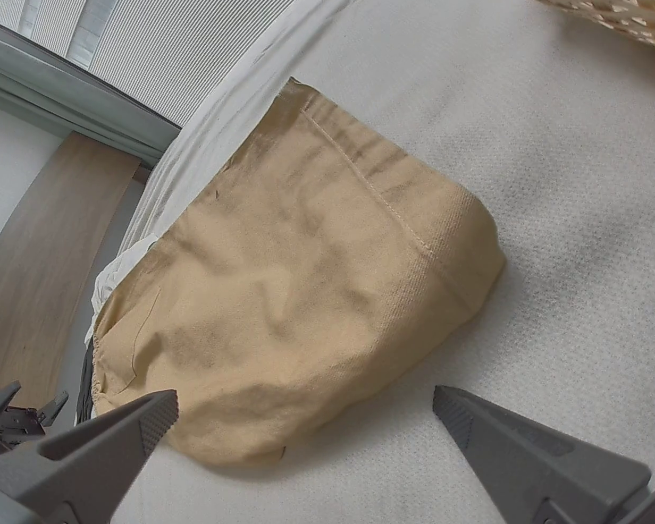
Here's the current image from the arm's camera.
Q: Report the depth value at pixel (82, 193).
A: About 87.5 cm
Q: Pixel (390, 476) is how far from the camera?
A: About 8.0 cm
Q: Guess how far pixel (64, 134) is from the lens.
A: About 88.4 cm
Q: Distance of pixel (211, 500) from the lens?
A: About 13.3 cm
